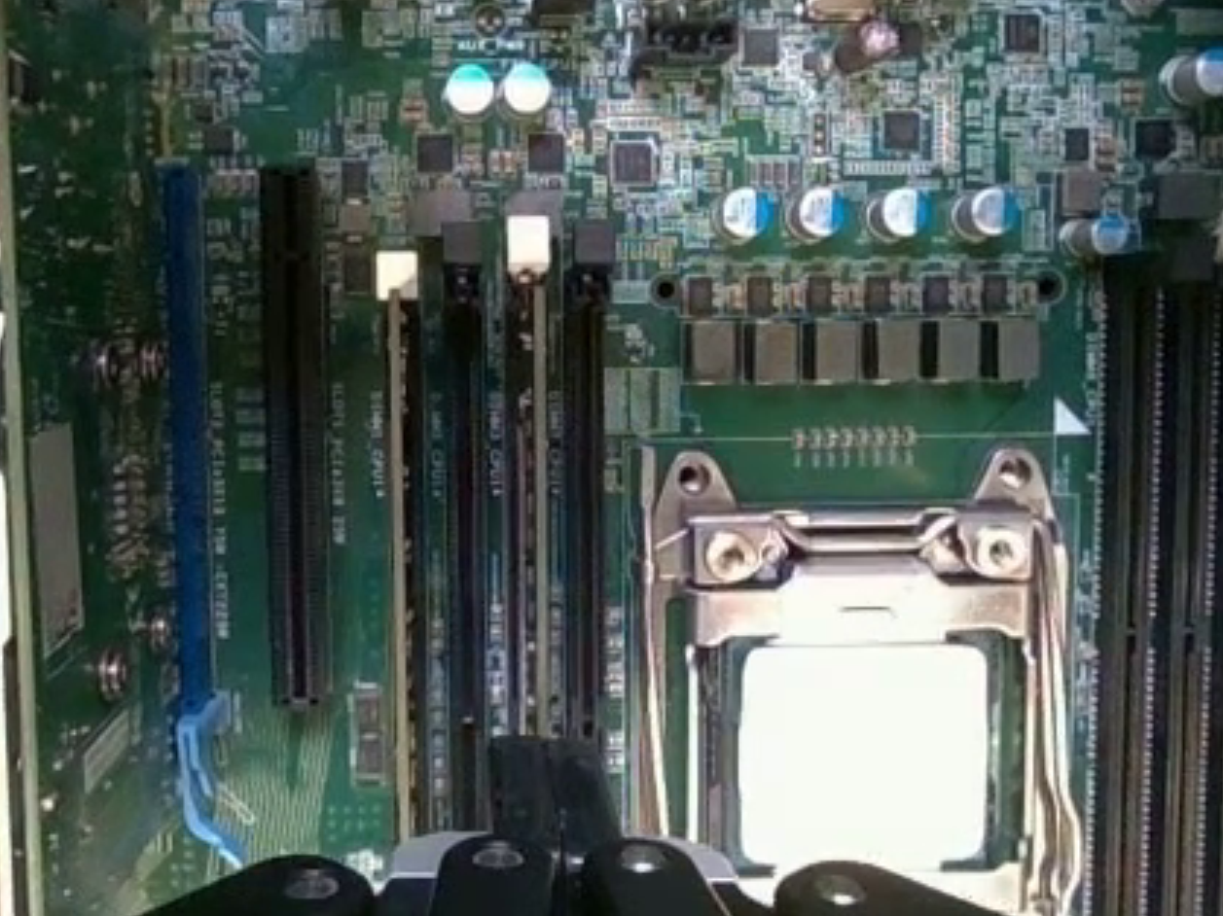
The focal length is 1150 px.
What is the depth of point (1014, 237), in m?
0.197
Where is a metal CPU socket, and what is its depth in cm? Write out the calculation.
Location: (868, 704)
Opposite edges: (688, 691), (1067, 688)
Span in the image = √((1067 - 688)² + (691 - 688)²) = 379 px
Real span ≈ 6.7 cm
Depth = focal length · real span / span in the image = 1150 · 6.7 / 379 = 20.3 cm
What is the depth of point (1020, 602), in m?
0.197
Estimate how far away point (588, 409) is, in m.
0.195
